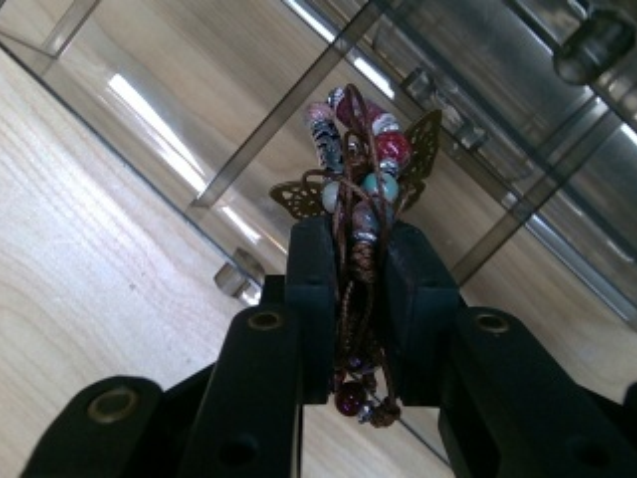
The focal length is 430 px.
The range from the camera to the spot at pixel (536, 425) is 50 millimetres.
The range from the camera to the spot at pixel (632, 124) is 166 millimetres.
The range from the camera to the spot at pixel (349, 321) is 95 millimetres.
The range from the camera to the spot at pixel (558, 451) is 47 millimetres.
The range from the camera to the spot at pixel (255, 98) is 169 millimetres.
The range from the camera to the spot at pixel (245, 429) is 50 millimetres.
